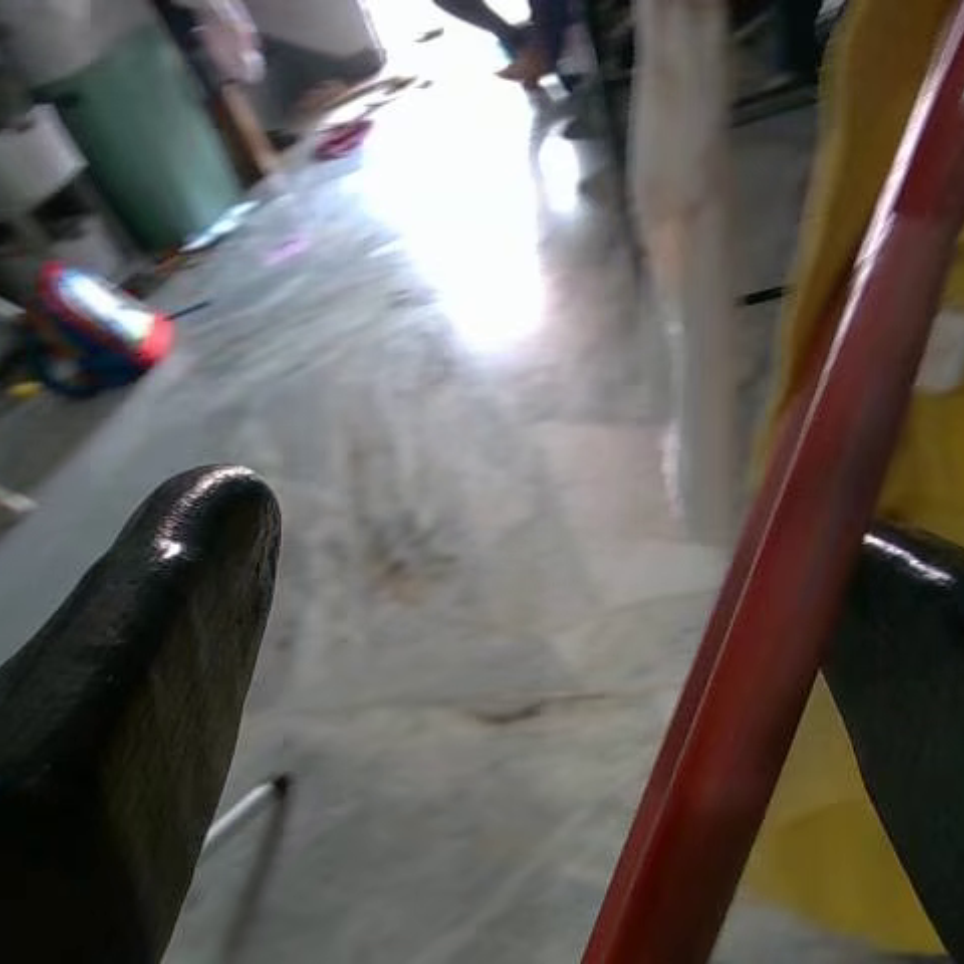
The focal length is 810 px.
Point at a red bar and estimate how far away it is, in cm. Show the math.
Location: (738, 713)
Edges: (771, 461), (875, 500)
Apparent size = √((875 - 771)² + (500 - 461)²) = 111 px
Real size ≈ 1.1 cm
Distance from the camera = focal length × real size / apparent size = 810 × 1.1 / 111 = 8.0 cm
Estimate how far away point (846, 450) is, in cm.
7.9
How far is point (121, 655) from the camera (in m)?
0.062
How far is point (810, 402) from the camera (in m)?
0.085
